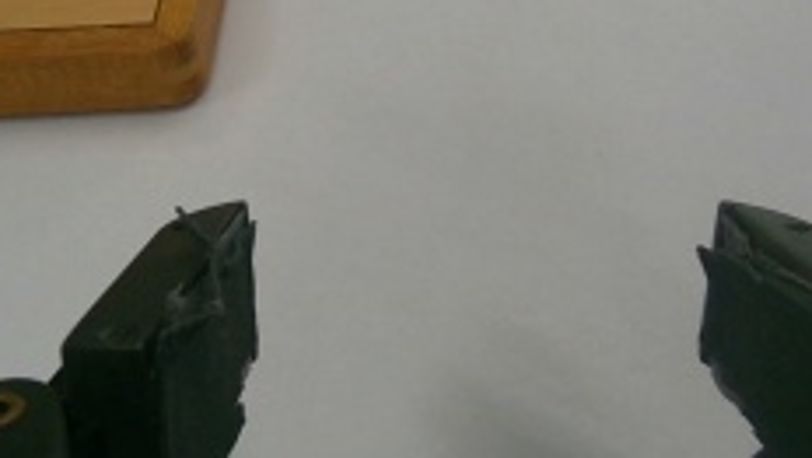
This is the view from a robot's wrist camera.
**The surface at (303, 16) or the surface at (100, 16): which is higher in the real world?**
surface at (100, 16)

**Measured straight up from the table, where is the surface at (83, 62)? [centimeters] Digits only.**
1.9

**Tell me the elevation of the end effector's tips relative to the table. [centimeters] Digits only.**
4.3

